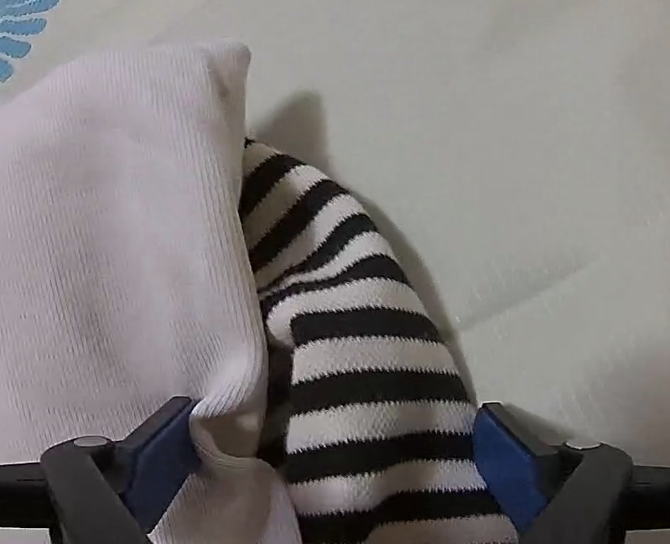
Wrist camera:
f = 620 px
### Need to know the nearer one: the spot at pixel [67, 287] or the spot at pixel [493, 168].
spot at pixel [67, 287]

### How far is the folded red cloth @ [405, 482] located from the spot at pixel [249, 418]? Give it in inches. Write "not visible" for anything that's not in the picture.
not visible

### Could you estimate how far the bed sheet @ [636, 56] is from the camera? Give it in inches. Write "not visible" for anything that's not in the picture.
7.3

